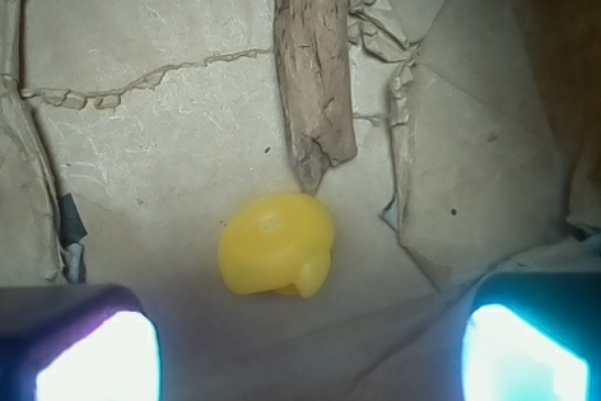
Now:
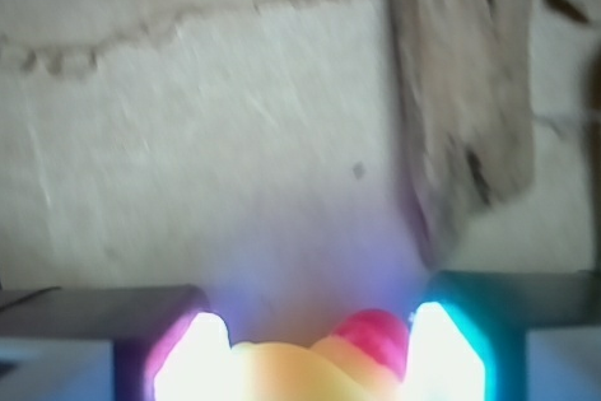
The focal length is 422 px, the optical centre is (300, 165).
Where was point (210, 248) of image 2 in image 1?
[192, 195]
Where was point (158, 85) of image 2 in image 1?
[157, 111]
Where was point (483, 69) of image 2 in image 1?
[315, 99]
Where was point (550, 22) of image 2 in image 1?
[367, 62]
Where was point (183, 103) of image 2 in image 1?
[172, 120]
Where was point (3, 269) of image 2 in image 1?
[81, 215]
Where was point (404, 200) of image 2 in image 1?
[290, 164]
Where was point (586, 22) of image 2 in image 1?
[386, 61]
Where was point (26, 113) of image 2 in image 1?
[85, 131]
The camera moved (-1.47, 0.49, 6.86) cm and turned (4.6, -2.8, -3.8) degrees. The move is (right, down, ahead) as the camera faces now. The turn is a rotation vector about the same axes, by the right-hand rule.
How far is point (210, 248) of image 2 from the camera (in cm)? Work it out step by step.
Same point in image 1: (192, 195)
Lens distortion: small
With the camera's turn undone = (192, 195) rotated by (-4.6, 2.8, 3.8) degrees = (210, 222)
Shift in y = 222 - 248 = -26 px
Pixels from centre = 222 - 165 = 57 px
Depth = (focal length * move down - pixels from centre * move ahead) / shift = (422 * 0.49 - 57 * 6.86) / (-26) = (206.78 - 391.02) / (-26) = -184.24 / (-26) = 7.1 cm
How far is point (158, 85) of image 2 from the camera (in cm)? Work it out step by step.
Same point in image 1: (157, 111)
Lens distortion: small
With the camera's turn undone = (157, 111) rotated by (-4.6, 2.8, 3.8) degrees = (183, 137)
Shift in y = 137 - 85 = 52 px
Pixels from centre = 137 - 165 = -28 px
Depth = (focal length * move down - pixels from centre * move ahead) / shift = (422 * 0.49 - (-28) * 6.86) / 52 = (206.78 - (-192.08)) / 52 = 398.86 / 52 = 7.7 cm
